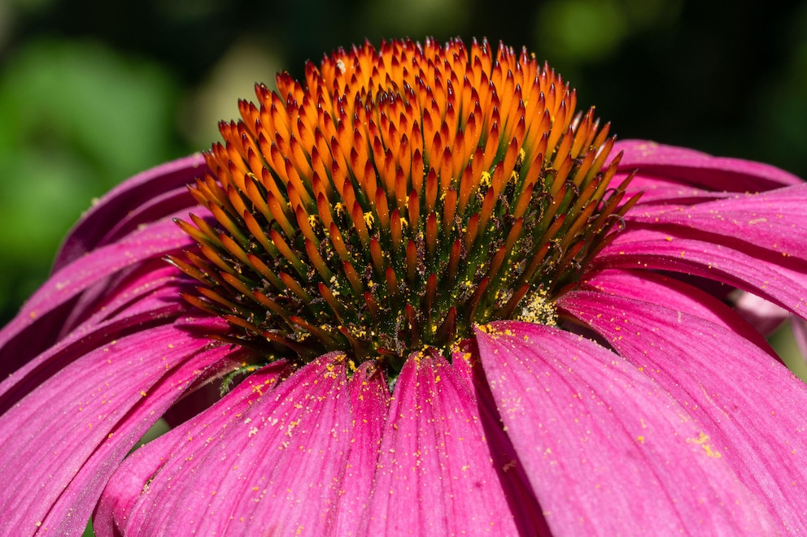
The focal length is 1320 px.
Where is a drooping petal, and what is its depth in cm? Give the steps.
Position in the image: (608, 441)
Endpoints: (476, 336), (764, 531)
Size in pixels = √((764 − 476)² + (531 − 336)²) = 348 px
Real size ≈ 2.1 cm
Distance = focal length × real size / size in pixels = 1320 × 2.1 / 348 = 8.0 cm
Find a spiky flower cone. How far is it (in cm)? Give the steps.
Position in the image: (399, 203)
Endpoints: (172, 258), (608, 151)
Size in pixels = √((608 − 172)² + (258 − 151)²) = 449 px
Real size ≈ 3.4 cm
Distance = focal length × real size / size in pixels = 1320 × 3.4 / 449 = 10.0 cm
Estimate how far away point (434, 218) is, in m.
0.094
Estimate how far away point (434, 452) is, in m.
0.082
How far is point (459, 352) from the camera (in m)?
0.091
